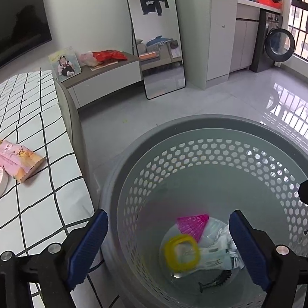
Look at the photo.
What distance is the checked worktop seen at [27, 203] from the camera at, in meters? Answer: Roughly 0.144 m.
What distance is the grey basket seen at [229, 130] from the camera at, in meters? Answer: Roughly 0.248 m.
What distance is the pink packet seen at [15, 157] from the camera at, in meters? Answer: Roughly 0.161 m.
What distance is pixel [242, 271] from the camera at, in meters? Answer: Roughly 0.292 m.
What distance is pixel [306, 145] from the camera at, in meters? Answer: Roughly 1.082 m.
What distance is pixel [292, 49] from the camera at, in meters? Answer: Roughly 1.546 m.
